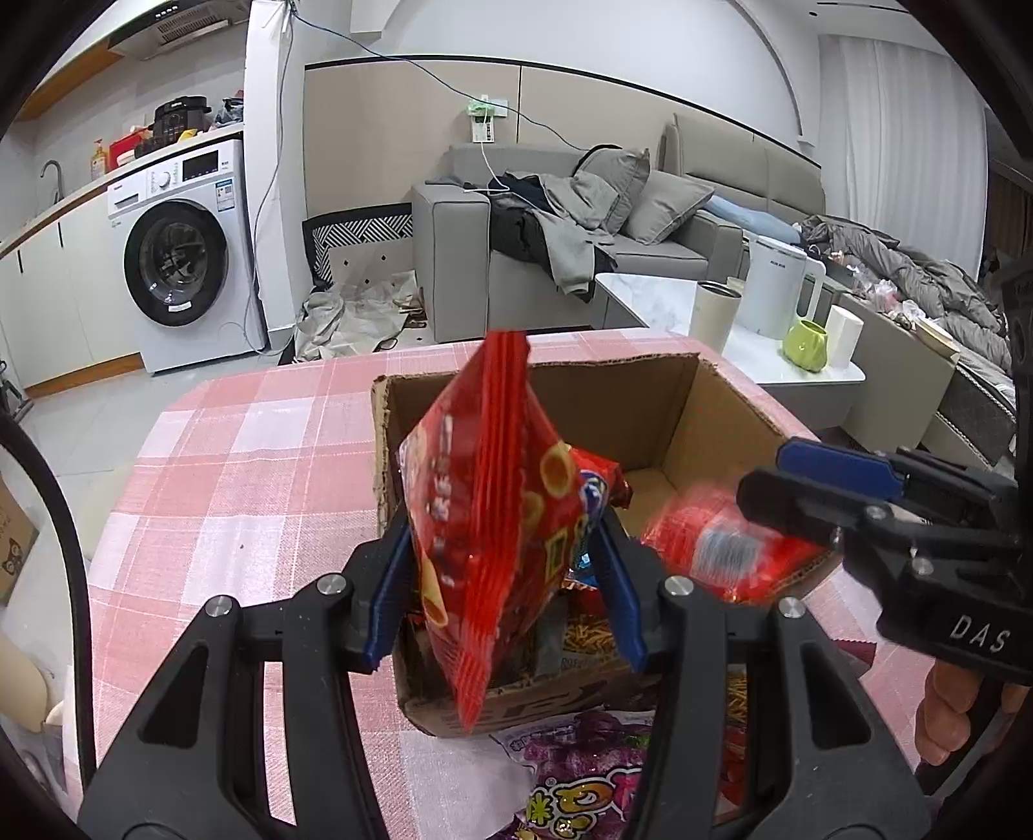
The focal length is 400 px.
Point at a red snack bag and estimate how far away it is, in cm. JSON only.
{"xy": [489, 477], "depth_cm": 7.2}
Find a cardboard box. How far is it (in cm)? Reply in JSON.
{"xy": [669, 418], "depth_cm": 28.4}
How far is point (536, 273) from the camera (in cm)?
152.5
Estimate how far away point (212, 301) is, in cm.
136.8
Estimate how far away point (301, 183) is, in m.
1.630
